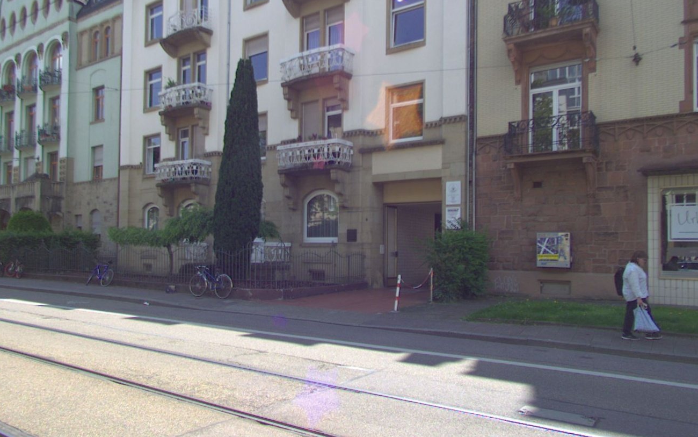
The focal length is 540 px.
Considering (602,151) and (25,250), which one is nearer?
(602,151)

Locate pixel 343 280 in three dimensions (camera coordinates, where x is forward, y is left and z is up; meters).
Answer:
(20.29, 0.24, -2.30)

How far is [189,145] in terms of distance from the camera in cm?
2546

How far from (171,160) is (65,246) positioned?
22.5ft

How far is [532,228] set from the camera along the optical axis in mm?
17225

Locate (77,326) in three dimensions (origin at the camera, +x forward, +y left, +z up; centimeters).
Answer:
(1043, 557, -214)

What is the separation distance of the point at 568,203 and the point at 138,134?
2177 centimetres

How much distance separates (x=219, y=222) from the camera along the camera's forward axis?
54.7 ft

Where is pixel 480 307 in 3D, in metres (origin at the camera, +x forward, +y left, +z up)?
(14.63, -3.47, -2.31)

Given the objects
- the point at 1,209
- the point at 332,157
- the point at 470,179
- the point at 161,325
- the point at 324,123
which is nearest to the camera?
the point at 161,325

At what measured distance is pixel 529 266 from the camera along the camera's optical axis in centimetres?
1719

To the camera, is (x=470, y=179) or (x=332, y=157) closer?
(x=470, y=179)

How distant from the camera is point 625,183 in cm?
1601

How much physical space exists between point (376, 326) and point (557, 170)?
8.57 m

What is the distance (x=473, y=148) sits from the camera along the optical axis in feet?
60.4

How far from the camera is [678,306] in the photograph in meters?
15.2

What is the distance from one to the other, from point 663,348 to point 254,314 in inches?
340

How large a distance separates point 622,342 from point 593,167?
7282 mm

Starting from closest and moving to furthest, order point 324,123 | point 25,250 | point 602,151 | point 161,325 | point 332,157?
1. point 161,325
2. point 602,151
3. point 332,157
4. point 324,123
5. point 25,250

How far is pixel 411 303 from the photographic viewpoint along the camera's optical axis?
15.5 m

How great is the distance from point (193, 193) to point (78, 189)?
1159 centimetres

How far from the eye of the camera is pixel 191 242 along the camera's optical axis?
19.8 m

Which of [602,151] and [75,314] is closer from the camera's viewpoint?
[75,314]
